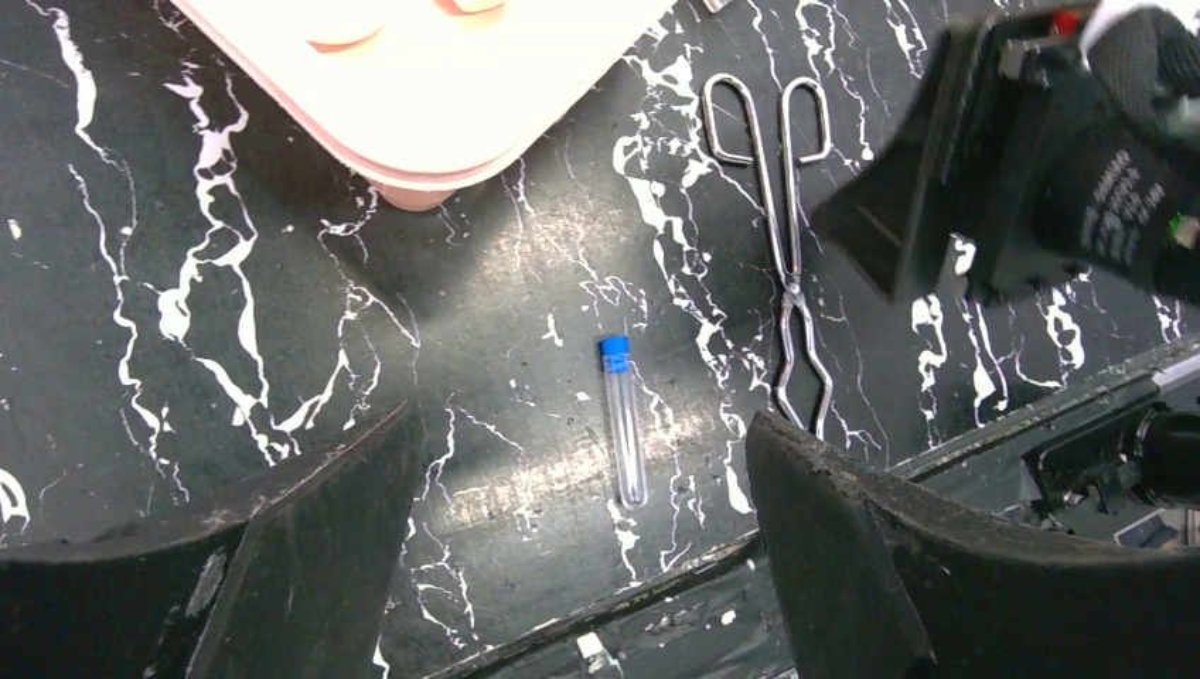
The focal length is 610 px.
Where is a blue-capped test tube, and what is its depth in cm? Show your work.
Location: (614, 347)
Endpoints: (613, 337), (635, 509)
Size in pixels = √((635 - 613)² + (509 - 337)²) = 173 px
Physical size ≈ 8.4 cm
Depth = focal length · physical size / size in pixels = 610 · 8.4 / 173 = 29.6 cm
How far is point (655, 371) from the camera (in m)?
0.308
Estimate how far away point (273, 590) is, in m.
0.081
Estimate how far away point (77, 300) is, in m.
0.240
